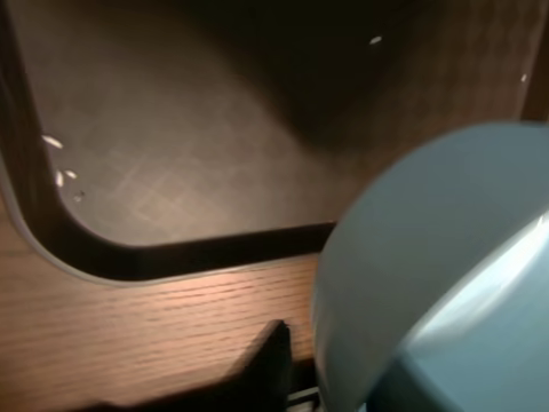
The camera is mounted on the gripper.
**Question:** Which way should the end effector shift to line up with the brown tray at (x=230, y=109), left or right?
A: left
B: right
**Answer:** A

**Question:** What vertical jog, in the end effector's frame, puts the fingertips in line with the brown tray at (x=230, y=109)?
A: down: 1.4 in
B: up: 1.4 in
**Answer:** B

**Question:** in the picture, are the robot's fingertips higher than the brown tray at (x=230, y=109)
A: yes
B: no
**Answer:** B

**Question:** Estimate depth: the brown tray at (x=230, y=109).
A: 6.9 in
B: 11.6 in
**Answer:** A

